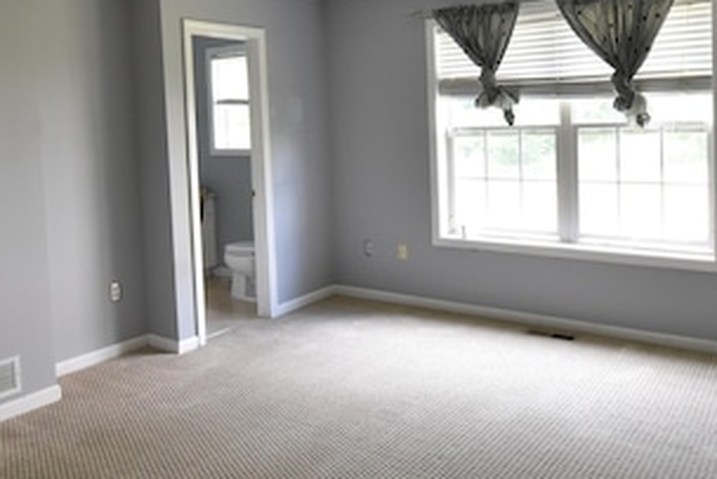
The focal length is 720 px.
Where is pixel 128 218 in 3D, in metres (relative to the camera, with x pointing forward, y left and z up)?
(4.55, 1.46, 0.15)

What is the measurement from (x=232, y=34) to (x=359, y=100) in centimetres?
115

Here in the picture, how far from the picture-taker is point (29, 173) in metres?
3.68

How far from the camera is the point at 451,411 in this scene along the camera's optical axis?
3641mm

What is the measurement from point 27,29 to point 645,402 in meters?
3.64

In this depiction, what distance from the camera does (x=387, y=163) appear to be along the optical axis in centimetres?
539

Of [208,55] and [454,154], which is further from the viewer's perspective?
[208,55]

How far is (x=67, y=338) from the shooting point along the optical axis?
4.30 m

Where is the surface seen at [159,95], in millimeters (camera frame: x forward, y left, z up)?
(4358, 1241, 903)

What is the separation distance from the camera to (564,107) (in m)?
4.62

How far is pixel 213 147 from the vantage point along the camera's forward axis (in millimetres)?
6654

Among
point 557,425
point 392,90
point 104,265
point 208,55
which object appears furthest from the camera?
point 208,55

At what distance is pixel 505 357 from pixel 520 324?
0.65 meters

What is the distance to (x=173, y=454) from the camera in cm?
328

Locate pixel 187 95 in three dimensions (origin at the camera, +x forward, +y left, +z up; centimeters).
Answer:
(448, 109, 93)

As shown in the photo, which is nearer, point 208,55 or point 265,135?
point 265,135

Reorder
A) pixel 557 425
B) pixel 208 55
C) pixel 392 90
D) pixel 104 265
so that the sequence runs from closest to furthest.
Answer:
pixel 557 425, pixel 104 265, pixel 392 90, pixel 208 55

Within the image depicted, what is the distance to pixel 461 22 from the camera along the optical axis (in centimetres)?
472

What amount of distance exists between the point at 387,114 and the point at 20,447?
3.22 m

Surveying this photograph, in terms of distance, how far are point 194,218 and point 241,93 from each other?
2201 mm

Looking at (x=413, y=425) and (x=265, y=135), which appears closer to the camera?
(x=413, y=425)

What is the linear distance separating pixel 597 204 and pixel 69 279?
328cm

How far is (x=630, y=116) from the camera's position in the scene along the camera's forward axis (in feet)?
14.2
